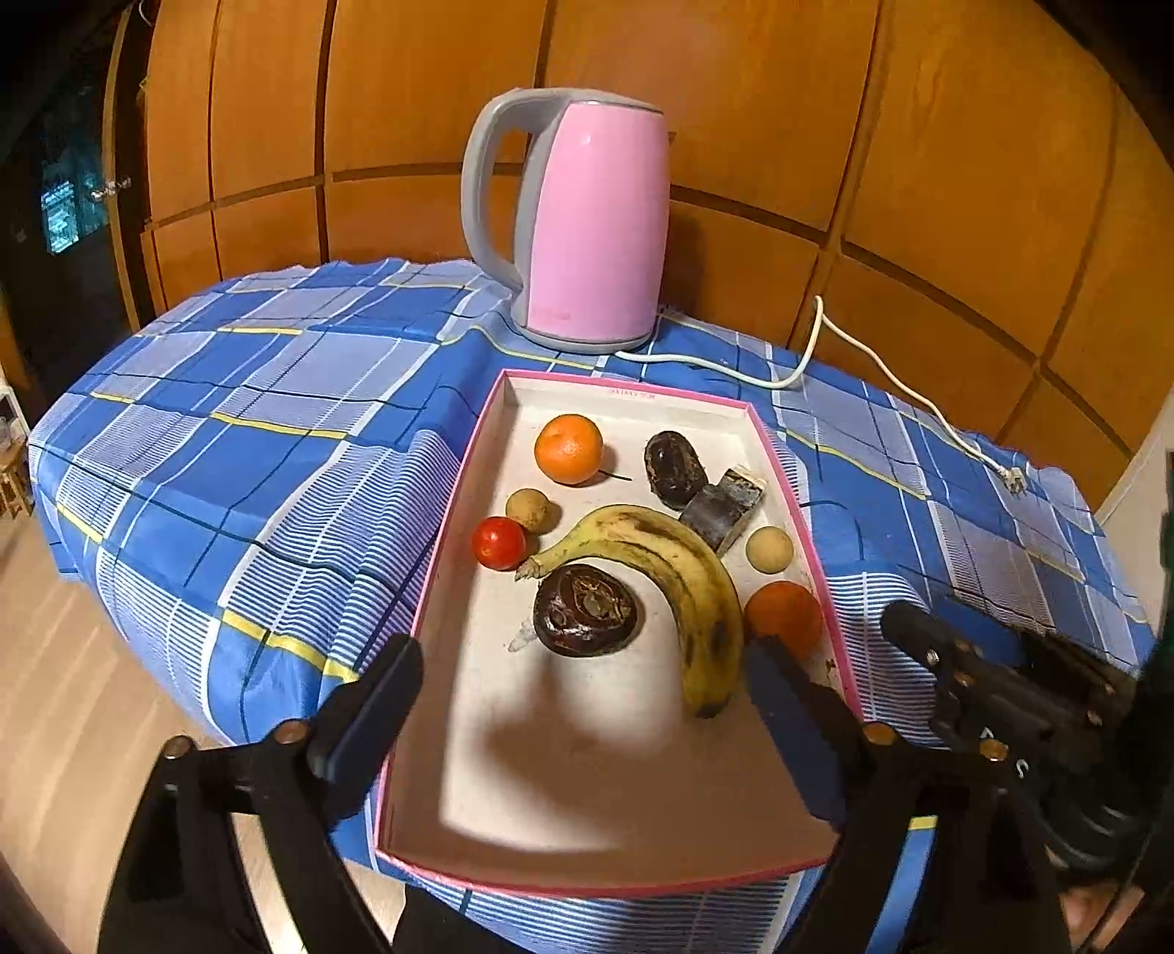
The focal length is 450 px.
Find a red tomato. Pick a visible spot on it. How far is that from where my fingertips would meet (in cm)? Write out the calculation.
Where the fingertips would meet: pixel (583, 629), depth ≈ 13.1 cm
Red tomato: pixel (499, 541), depth ≈ 20.9 cm
Forward = object depth − fingertip depth = 20.9 − 13.1 = 7.8 cm
Right of the fingertips ≈ -4.0 cm
Down from the fingertips ≈ -2.1 cm
Straight-line distance = √(forward² + right² + down²) = √(7.8² + (-4.0)² + (-2.1)²) = 9.0 cm
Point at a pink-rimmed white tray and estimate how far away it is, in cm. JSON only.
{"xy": [536, 770], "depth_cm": 15.7}
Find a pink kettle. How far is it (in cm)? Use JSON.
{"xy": [585, 269], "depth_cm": 34.1}
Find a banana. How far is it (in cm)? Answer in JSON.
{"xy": [650, 541], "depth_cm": 21.7}
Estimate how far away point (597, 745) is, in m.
0.17
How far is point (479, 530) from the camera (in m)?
0.21
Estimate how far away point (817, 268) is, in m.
0.44
